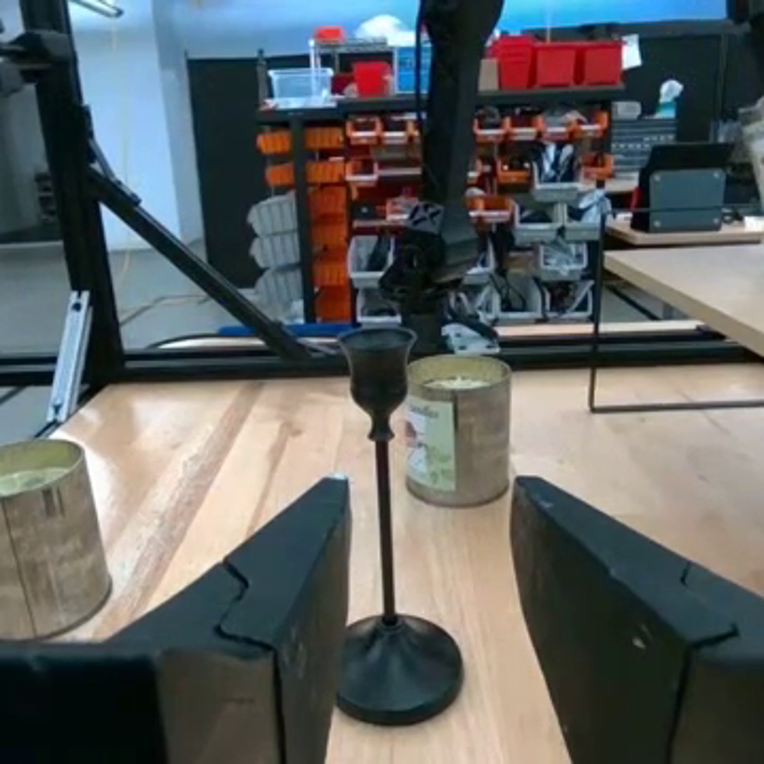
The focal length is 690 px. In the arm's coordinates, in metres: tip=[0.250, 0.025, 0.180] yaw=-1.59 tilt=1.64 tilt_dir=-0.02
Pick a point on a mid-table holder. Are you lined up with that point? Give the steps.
Mid-table holder: at (389, 529)
Going straight down, the gripper lands: below the picture
Error right in the picture: about -0.005 m
Error up in the picture: about 0.171 m
Picture right, in the arm's axes = (cos(yaw), sin(yaw)) = (cos(-1.59), sin(-1.59)) = (-0.019, -1.000)
Picture up, in the arm's axes = (-sin(yaw), cos(yaw)) = (1.000, -0.019)
Move = error right * picture right + error up * picture up = -0.005 * (-0.019, -1.000) + 0.171 * (1.000, -0.019) = (0.171, 0.002) m
Goal = tip + move = (0.250, 0.025) + (0.171, 0.002) = (0.421, 0.027) m
Length of the move = sqrt(0.171^2 + 0.002^2) = 0.171 m
Lined up (within 0.02 m)? 0.171 >= 0.02, so no
